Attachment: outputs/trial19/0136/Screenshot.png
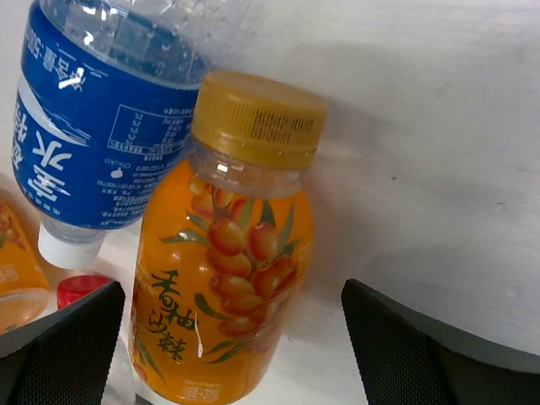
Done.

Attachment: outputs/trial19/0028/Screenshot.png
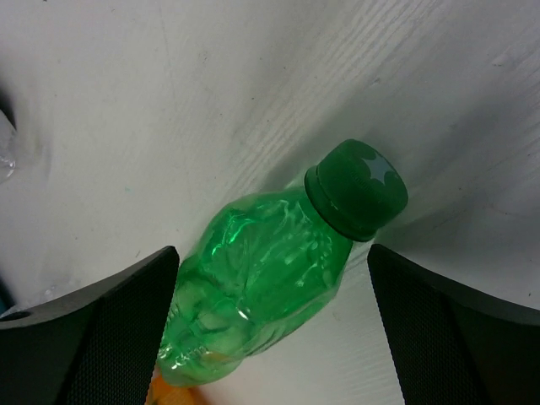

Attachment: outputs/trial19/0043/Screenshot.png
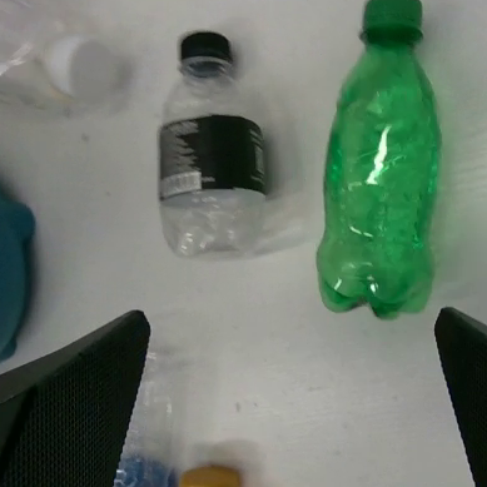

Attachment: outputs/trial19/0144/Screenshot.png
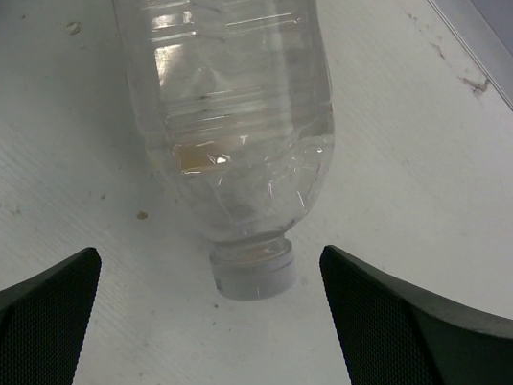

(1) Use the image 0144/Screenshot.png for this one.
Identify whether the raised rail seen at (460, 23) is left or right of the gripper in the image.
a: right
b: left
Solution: a: right
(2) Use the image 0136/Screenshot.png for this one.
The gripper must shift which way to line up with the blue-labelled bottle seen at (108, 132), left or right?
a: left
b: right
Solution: a: left
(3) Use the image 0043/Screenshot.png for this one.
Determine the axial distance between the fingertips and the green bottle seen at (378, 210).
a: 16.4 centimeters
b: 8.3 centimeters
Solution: b: 8.3 centimeters
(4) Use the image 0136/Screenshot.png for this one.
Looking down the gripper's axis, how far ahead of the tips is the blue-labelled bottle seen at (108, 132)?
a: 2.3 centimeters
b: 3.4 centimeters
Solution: a: 2.3 centimeters
